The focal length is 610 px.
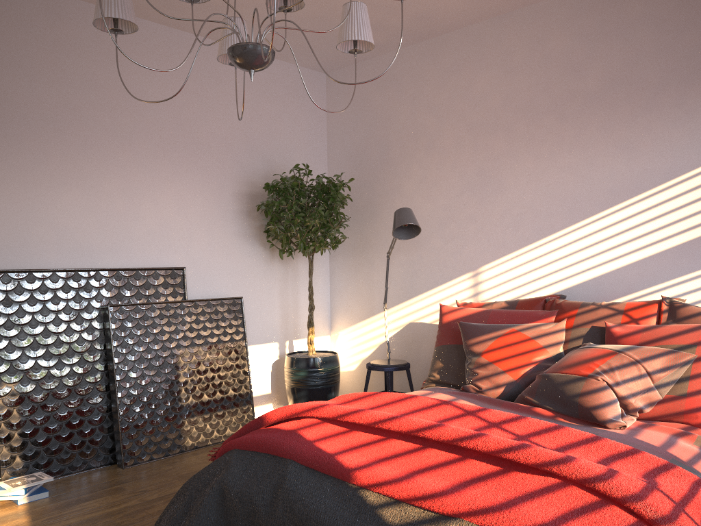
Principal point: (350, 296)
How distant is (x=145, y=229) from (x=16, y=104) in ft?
3.42

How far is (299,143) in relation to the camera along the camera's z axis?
510 cm

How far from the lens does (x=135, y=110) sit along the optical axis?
13.3 feet

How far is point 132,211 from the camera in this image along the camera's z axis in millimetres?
4056

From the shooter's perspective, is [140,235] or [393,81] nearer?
[140,235]

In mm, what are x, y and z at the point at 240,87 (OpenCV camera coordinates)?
(-845, -1607, 4663)

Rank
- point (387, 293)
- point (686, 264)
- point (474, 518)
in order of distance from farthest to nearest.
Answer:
1. point (387, 293)
2. point (686, 264)
3. point (474, 518)

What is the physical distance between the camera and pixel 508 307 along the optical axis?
387 cm

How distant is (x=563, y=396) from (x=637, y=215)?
55.6 inches

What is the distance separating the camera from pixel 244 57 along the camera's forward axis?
209 cm

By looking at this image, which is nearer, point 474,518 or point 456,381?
point 474,518

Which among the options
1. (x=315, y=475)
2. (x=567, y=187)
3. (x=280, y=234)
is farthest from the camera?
(x=280, y=234)

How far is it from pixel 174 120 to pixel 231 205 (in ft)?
2.41

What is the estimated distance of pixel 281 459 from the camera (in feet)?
8.00

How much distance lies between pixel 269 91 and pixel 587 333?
10.1ft

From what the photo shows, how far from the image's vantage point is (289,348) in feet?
16.6

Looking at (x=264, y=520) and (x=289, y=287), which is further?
(x=289, y=287)

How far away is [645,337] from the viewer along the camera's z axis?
3.03m

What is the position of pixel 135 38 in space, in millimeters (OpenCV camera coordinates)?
(-1432, -1724, 4046)

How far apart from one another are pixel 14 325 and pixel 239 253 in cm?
170

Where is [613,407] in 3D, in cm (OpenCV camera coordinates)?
(114, 48, 263)

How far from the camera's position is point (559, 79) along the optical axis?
12.6 ft

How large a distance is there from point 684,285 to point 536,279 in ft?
2.94
